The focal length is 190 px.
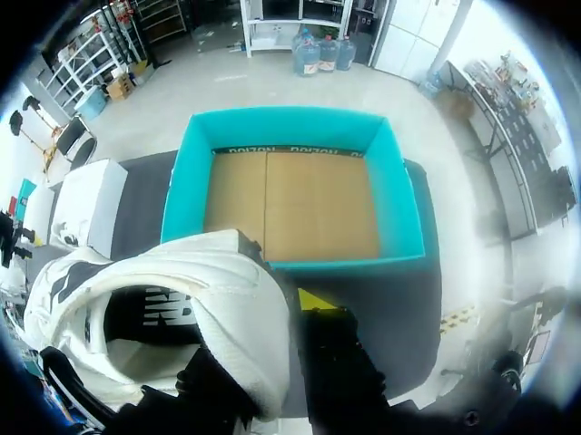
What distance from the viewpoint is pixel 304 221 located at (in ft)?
1.333

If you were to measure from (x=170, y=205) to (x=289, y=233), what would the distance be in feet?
0.782

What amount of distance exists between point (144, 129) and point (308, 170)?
207.0 cm

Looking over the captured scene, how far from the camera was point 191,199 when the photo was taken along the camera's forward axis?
1.103 ft

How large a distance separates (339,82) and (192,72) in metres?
1.899

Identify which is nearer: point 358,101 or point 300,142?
point 300,142

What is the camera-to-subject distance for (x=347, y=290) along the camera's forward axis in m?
0.372

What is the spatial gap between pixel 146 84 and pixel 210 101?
165.5cm

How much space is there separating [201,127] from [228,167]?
0.406 ft

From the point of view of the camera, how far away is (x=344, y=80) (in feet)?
5.444

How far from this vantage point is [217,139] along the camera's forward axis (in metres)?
0.397

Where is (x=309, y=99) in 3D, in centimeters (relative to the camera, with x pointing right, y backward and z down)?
(22.9, -153.5, -111.9)

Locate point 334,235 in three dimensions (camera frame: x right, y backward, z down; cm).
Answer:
(10.6, -39.8, 3.5)

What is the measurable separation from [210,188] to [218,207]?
5.3cm

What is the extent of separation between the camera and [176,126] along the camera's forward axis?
1478 mm

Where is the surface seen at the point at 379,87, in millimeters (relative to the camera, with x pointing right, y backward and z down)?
(1107, -1655, -1540)

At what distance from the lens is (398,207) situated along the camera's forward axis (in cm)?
31.8

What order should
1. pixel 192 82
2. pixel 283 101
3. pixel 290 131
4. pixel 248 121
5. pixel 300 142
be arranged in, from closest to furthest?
pixel 248 121
pixel 290 131
pixel 300 142
pixel 283 101
pixel 192 82

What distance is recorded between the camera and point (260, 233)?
39.8 centimetres

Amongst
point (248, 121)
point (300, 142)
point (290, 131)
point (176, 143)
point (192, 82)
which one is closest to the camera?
point (248, 121)

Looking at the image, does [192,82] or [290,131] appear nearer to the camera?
[290,131]

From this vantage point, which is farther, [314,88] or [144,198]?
[314,88]

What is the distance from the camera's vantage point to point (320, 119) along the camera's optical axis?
1.126 feet
